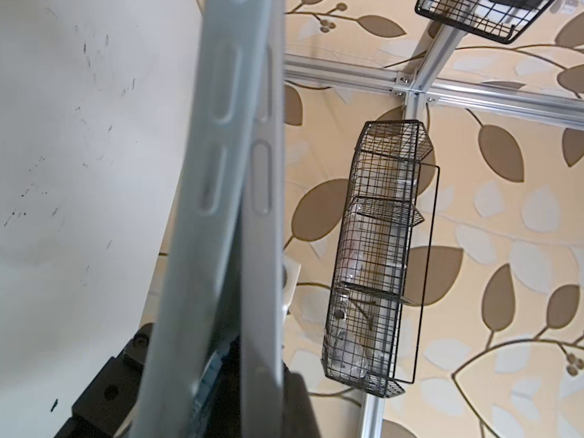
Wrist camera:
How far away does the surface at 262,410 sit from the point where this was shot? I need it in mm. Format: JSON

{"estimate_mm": 74}

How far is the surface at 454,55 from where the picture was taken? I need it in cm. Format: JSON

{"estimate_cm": 63.9}

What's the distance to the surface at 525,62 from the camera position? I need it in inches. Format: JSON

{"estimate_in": 24.6}

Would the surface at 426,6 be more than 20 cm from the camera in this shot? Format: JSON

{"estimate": true}

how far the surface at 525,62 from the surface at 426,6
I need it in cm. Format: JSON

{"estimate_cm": 41.0}

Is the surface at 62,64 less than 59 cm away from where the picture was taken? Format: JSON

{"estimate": true}

